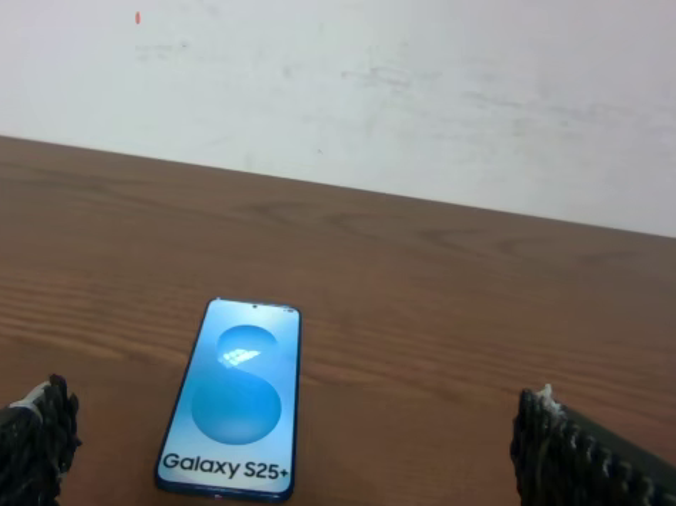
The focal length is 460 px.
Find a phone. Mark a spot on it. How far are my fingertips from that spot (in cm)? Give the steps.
Where the fingertips would meet: at (293, 420), depth ~ 9.5 cm
Phone: at (226, 454), depth ~ 25.7 cm
Ahead = object depth - fingertip depth = 25.7 - 9.5 = 16.2 cm
Right of the fingertips ~ -3.9 cm
Down from the fingertips ~ 7.7 cm
Total distance = sqrt(ahead**2 + right**2 + down**2) = sqrt(16.2**2 + (-3.9)**2 + 7.7**2) = 18.4 cm
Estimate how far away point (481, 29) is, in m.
0.52
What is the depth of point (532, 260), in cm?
52.3
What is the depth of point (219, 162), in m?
0.61
